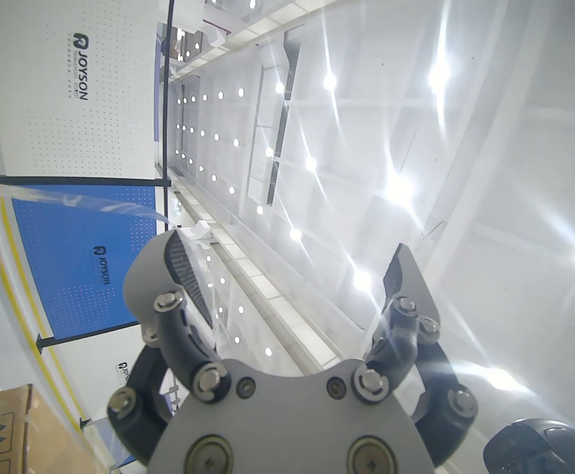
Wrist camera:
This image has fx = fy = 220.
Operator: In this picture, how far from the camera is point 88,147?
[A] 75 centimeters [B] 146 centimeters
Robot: B
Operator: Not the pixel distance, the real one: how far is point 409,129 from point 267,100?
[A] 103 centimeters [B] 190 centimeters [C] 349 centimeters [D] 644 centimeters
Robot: D
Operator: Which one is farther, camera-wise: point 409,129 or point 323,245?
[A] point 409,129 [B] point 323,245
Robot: B
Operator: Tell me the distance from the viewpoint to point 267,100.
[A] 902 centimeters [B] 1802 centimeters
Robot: A
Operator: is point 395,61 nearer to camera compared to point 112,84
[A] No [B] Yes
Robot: A
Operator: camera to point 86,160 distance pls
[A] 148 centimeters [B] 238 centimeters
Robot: A
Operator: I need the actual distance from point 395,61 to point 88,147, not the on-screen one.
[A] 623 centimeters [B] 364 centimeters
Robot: A
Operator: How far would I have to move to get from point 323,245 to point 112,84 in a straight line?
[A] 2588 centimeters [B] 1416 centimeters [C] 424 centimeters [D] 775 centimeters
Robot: D
